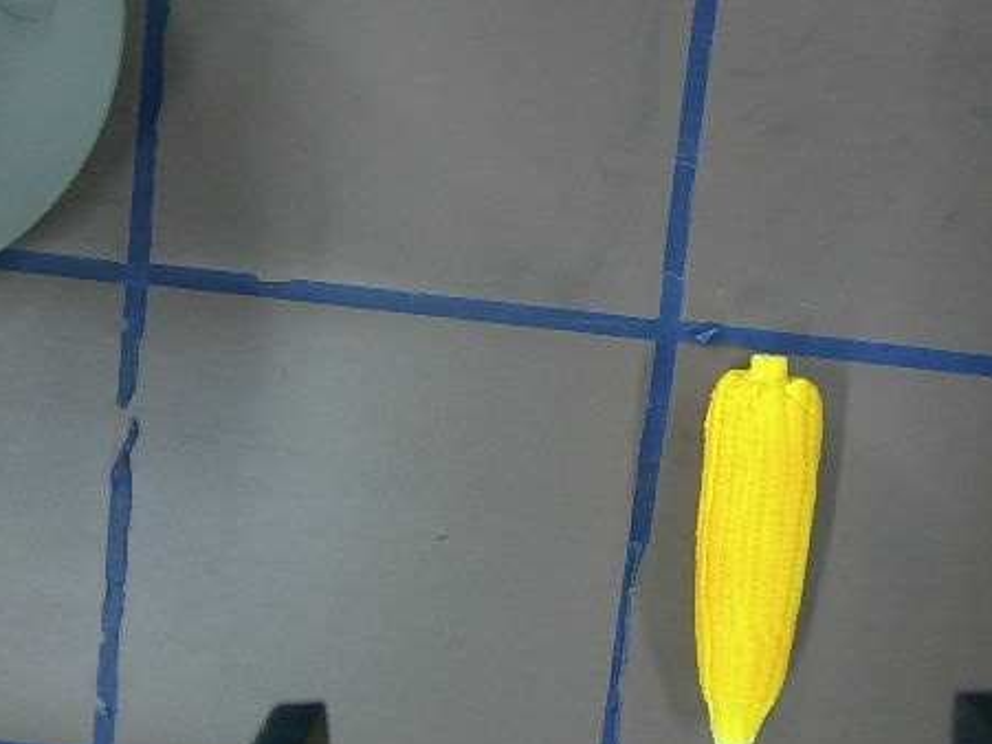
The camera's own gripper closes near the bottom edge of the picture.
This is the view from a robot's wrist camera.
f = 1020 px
Question: How far would the fingers have to move in a straight line to touch the corn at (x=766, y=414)? Answer in centimetres. Round it. Answer in a sentence.
Answer: From the end effector fingertips to the corn it is 28 centimeters.

